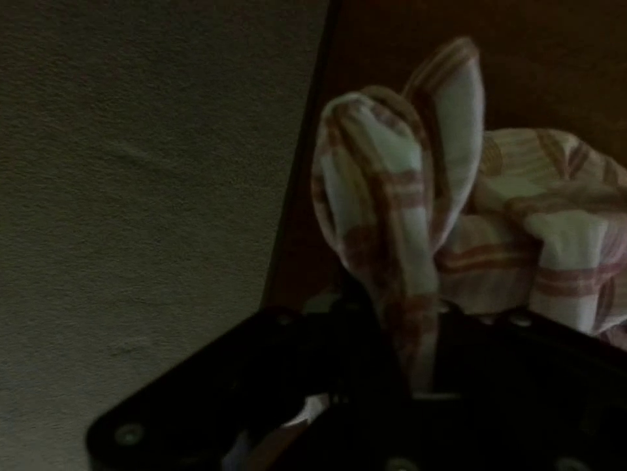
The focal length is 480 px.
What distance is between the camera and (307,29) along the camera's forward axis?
0.95m

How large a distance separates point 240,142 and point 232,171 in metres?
0.07

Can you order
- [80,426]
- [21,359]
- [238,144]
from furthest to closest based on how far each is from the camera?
1. [80,426]
2. [21,359]
3. [238,144]

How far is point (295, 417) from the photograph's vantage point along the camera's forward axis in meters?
0.12

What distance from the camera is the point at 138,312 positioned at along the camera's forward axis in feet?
3.83

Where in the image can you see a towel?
(393, 189)

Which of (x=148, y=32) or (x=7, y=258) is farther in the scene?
(x=7, y=258)

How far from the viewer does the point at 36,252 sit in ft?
3.38

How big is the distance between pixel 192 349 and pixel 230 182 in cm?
48.9

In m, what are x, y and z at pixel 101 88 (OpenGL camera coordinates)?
(-0.411, 0.284, -0.901)

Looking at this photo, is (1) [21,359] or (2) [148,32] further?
(1) [21,359]

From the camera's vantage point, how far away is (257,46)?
3.082 feet

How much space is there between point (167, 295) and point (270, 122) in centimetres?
49.5

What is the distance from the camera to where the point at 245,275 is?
118.5cm

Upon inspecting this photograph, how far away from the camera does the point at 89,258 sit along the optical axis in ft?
3.49

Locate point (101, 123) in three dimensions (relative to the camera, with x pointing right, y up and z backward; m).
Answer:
(-0.425, 0.223, -0.932)

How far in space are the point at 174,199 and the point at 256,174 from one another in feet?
0.63

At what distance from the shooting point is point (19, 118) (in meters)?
0.89
